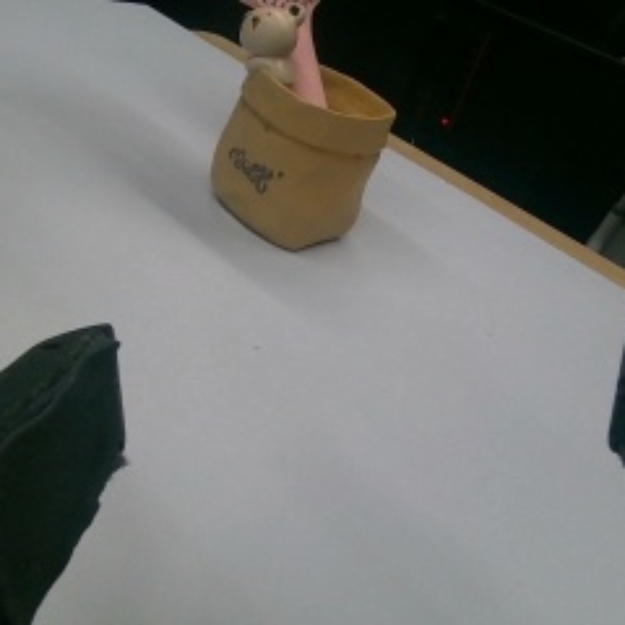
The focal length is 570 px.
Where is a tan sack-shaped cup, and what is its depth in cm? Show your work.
Pixel: (298, 149)
Edge pixels: (228, 125), (365, 183)
Apparent size = √((365 − 228)² + (183 − 125)²) = 149 px
Real size ≈ 7.6 cm
Depth = focal length × real size / apparent size = 570 × 7.6 / 149 = 29.1 cm
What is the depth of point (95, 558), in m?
0.147
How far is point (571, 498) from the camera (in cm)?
21.8
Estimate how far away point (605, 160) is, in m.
1.501
